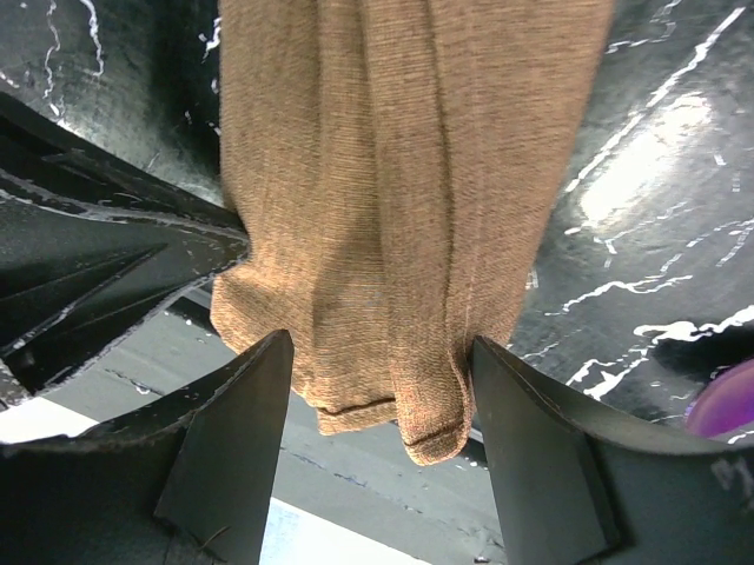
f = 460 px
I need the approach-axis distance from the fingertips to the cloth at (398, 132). 17 mm
